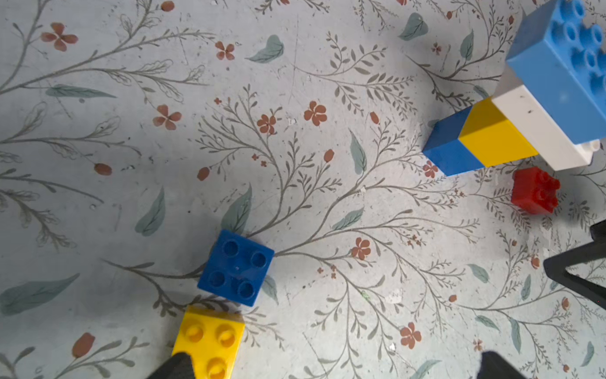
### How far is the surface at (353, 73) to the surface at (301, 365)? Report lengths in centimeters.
About 19.6 cm

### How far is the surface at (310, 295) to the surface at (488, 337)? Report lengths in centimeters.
About 16.6 cm

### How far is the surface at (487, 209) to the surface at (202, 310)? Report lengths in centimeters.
About 24.0 cm

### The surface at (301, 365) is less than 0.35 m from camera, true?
Yep

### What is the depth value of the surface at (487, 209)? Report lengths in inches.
About 9.8 in

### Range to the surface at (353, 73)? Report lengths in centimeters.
About 22.4 cm

